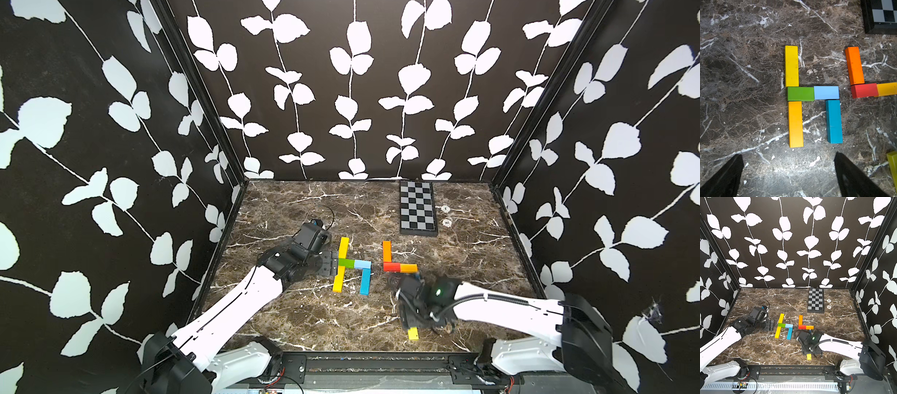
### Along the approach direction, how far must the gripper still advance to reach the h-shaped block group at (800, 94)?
15.9 centimeters.

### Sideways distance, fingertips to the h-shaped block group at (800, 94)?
Right by 3.0 centimeters.

